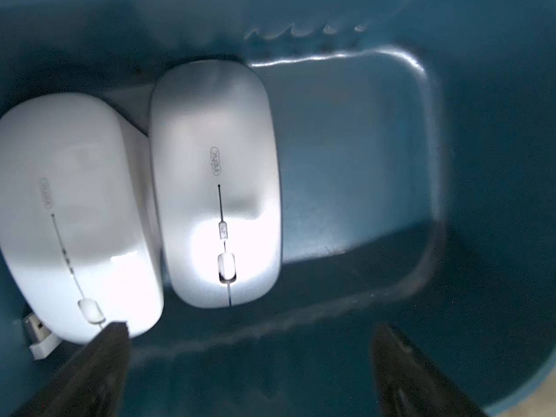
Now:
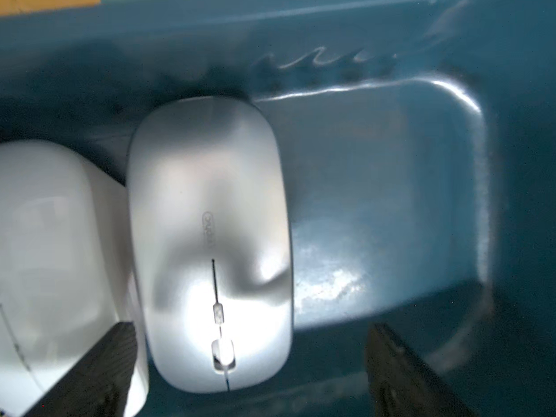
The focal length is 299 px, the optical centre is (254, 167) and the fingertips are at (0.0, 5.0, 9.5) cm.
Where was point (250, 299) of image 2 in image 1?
[249, 219]
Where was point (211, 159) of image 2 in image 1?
[217, 107]
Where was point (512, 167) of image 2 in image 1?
[454, 121]
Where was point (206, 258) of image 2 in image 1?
[213, 184]
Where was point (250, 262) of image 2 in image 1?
[248, 191]
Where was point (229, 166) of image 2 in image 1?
[231, 113]
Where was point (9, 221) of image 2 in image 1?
[58, 153]
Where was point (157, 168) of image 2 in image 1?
[173, 114]
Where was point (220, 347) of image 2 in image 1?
[224, 261]
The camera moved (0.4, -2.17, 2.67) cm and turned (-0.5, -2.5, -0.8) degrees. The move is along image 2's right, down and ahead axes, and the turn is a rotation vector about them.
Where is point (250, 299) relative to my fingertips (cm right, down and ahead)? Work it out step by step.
Match in image 1: (249, 219)
Lens distortion: small
Without the rotation = (249, 219) rotated by (0.5, 2.5, 0.8) degrees = (261, 216)
Disparity in y = 216 - 299 = -83 px
Pixels from centre = 216 - 167 = 49 px
Depth = (focal length × move down - pixels from centre × move ahead) / disparity = (299 × (-2.17) - 49 × 2.67) / (-83) = (-648.83 - 130.83) / (-83) = -779.66 / (-83) = 9.4 cm
Right of the camera ≈ -0.1 cm
Down from the camera ≈ 3.9 cm
Offset = (right, down, depth) - fingertips = (-0.1, 3.9, 9.4) - (0.0, 5.0, 9.5) = (-0.1, -1.1, -0.1) cm
Between the fingers? maybe
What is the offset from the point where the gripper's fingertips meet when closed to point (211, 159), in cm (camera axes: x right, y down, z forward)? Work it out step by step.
Match in image 1: (217, 107)
Lens distortion: small, but non-square pixels can throw off triangulation
Estimated depth ≈ 9.7 cm
Right of the camera = (x - centre x) × depth / focal length = (211 - 254) × 9.7 / 299 = -1.4 cm
Down from the camera = (y - centre y) × depth / focal length = (159 - 167) × 9.7 / 299 = -0.3 cm
Offset = (right, down, depth) - fingertips = (-1.4, -0.3, 9.7) - (0.0, 5.0, 9.5) = (-1.4, -5.3, 0.2) cm
Between the fingers? no
